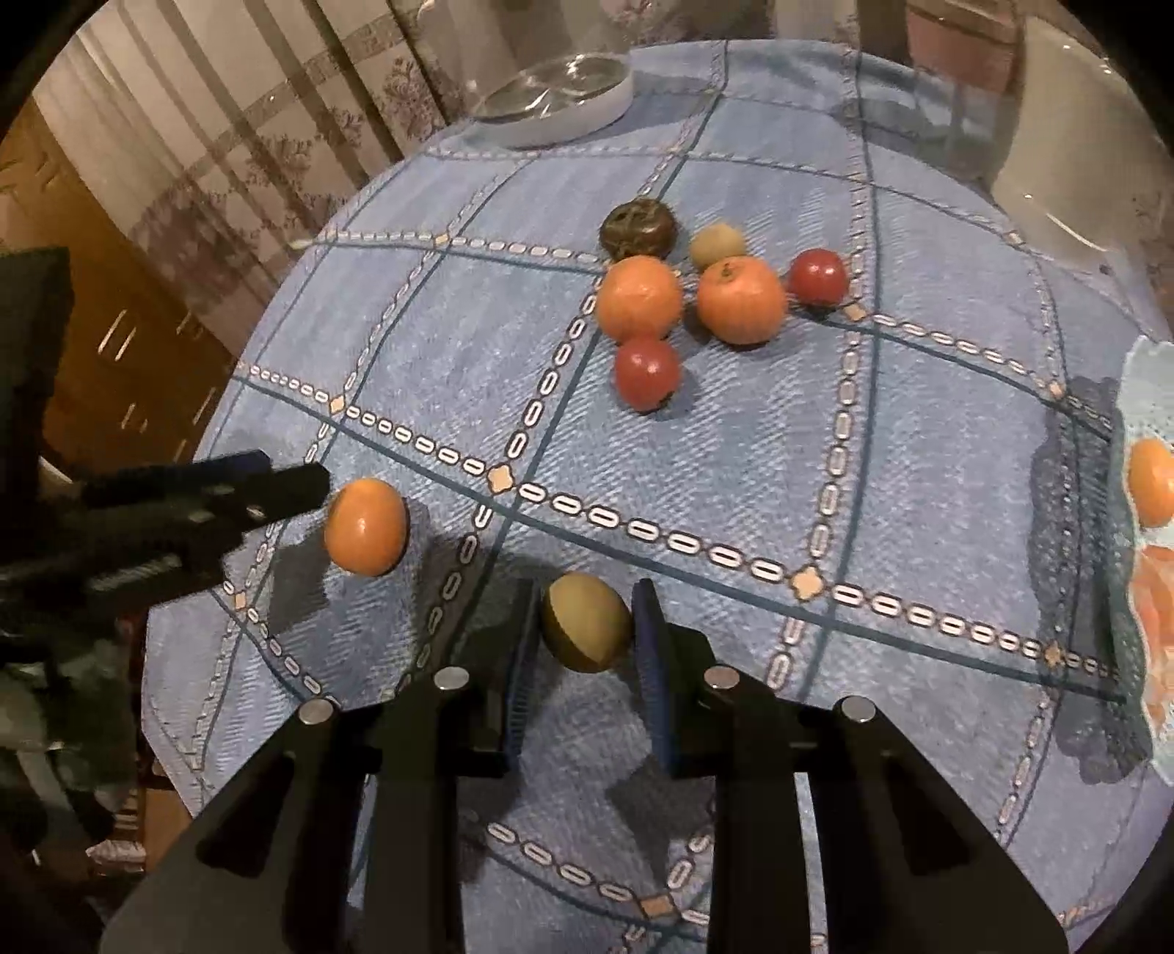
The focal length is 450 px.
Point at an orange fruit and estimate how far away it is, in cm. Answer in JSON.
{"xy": [642, 299], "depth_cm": 17.1}
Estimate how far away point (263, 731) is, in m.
0.17
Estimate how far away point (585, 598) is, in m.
0.11
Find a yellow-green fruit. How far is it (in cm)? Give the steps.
Position in the image: (585, 614)
Opposite edges: (549, 588), (618, 657)
Apparent size = √((618 − 549)² + (657 − 588)²) = 98 px
True size ≈ 2.5 cm
Distance from the camera = focal length × true size ÷ apparent size = 450 × 2.5 ÷ 98 = 11.5 cm
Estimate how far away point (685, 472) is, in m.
0.17
